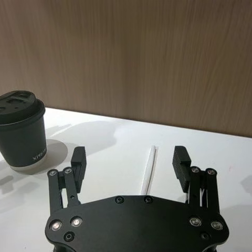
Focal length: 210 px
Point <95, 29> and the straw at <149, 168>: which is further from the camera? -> Point <95, 29>.
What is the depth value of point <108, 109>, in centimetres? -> Approx. 45.4 centimetres.
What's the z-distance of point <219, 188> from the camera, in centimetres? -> Approx. 30.2 centimetres.
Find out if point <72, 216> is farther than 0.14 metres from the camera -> No.
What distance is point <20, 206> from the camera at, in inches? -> Approx. 10.4 inches.
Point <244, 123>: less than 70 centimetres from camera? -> Yes.
